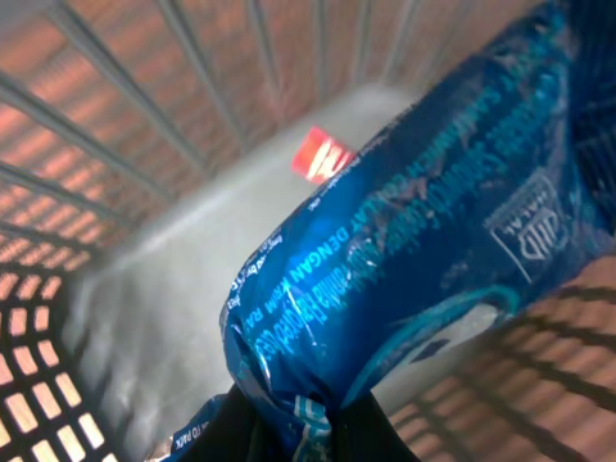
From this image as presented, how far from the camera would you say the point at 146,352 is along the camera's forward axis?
1.116 feet

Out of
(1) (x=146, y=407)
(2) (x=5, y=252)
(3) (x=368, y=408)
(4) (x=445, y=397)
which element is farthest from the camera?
(1) (x=146, y=407)

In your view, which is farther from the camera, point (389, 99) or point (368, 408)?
point (389, 99)

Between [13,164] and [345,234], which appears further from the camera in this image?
[13,164]

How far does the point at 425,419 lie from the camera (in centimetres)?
28.2

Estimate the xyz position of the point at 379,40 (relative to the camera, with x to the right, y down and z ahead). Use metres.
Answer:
(0.051, -0.138, 0.304)

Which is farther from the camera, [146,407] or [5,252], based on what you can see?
[146,407]

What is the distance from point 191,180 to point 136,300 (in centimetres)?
11.2

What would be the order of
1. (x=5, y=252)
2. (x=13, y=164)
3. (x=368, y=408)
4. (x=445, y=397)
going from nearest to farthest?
(x=368, y=408) < (x=13, y=164) < (x=5, y=252) < (x=445, y=397)

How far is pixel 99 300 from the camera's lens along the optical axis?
1.132ft

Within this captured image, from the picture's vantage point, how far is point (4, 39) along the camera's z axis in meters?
0.15

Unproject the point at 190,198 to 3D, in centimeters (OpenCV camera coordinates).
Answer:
(-10.2, -2.8, 35.6)

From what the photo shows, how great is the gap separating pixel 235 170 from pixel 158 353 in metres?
0.17

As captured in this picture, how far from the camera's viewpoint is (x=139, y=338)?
34.2cm

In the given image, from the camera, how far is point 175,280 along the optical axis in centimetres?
34.7

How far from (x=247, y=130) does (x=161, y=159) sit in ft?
0.24

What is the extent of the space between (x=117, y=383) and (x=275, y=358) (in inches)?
12.69

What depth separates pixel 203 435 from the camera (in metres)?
0.06

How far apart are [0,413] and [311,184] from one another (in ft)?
0.89

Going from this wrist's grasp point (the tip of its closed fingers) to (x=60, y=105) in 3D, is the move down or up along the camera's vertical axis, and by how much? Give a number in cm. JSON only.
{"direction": "up", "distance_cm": 9.4}

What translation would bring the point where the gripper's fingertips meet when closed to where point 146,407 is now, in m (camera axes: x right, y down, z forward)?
(-0.128, 0.111, 0.240)

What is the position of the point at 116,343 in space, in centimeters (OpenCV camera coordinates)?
(-16.1, 9.4, 34.1)

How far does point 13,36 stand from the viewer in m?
0.15

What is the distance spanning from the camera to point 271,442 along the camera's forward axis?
0.07 m

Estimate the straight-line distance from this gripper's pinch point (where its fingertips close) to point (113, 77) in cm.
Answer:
17.7

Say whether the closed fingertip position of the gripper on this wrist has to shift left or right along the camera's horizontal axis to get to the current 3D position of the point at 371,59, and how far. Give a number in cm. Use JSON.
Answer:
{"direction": "right", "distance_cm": 5.4}

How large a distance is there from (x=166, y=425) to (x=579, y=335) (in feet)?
1.00
